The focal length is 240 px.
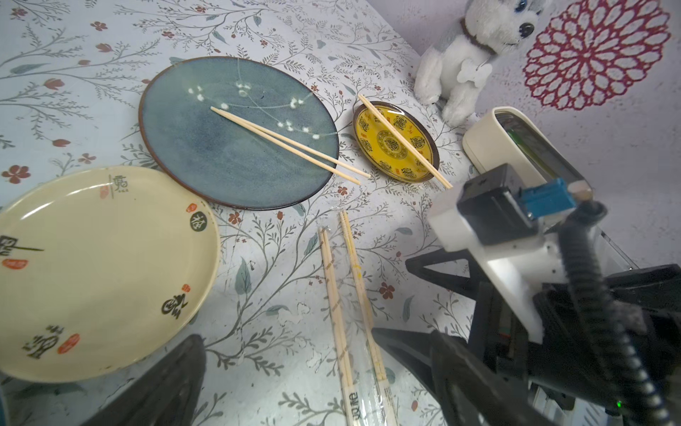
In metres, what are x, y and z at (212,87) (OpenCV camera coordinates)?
(-0.130, -0.135, 0.280)

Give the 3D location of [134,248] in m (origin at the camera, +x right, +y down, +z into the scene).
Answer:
(-0.151, 0.029, 0.192)

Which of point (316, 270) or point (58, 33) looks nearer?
point (316, 270)

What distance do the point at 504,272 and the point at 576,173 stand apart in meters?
0.433

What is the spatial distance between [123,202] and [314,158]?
0.190m

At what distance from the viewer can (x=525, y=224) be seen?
0.116 meters

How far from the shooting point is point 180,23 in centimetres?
33.8

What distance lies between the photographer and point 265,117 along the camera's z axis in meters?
0.297

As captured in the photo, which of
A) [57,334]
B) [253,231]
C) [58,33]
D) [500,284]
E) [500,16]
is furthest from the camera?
[500,16]

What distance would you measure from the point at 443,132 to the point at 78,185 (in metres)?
0.521

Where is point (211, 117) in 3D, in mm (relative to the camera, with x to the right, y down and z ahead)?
(-125, -97, 267)

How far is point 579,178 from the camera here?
39.4cm

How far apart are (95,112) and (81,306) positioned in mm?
179

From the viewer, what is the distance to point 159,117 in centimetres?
23.0

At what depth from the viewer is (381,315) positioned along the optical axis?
24.0 centimetres

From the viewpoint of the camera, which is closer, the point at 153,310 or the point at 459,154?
the point at 153,310

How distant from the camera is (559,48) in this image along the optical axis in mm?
446

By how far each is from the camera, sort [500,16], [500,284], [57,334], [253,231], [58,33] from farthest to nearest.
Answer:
[500,16] > [58,33] > [253,231] > [57,334] > [500,284]

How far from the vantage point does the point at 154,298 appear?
0.593 ft

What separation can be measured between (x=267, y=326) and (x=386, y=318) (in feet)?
0.386

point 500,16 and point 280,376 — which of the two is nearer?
point 280,376

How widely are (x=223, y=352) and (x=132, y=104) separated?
0.830ft

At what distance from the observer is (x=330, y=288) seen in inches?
9.16
